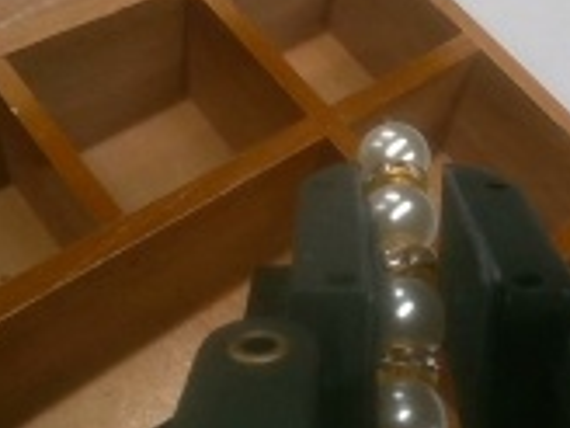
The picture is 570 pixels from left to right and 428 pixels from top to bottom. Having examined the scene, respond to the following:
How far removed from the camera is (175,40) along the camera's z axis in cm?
23.4

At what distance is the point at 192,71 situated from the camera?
0.246 meters

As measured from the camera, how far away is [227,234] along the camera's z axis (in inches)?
8.05

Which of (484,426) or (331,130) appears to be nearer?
(484,426)

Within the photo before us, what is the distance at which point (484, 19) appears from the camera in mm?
304

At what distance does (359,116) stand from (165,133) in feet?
0.244

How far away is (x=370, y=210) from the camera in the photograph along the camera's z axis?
95 millimetres

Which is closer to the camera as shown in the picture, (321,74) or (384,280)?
(384,280)

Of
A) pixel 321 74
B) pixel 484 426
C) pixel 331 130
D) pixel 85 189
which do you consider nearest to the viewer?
pixel 484 426

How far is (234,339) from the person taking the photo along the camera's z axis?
0.239ft

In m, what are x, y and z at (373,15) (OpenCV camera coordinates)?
(0.031, -0.069, 0.259)

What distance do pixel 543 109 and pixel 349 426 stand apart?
0.167m

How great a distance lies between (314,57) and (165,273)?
0.381ft

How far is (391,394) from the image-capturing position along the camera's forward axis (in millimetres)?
85

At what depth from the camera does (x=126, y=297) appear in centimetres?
19.1

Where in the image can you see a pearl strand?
(401, 287)

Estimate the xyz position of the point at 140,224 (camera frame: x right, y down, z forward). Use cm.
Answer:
(-3.3, 0.2, 17.8)
